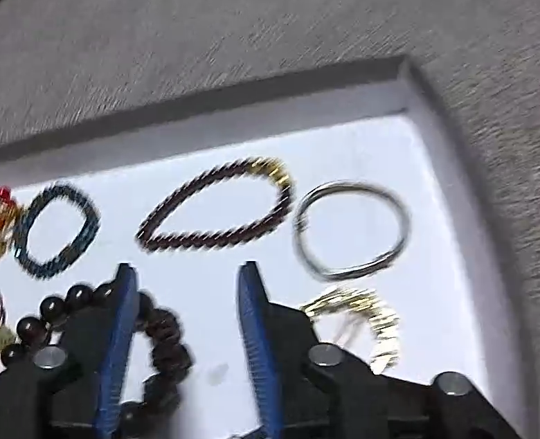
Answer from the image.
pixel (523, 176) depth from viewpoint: 172 mm
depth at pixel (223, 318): 165 mm
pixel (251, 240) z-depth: 185 mm
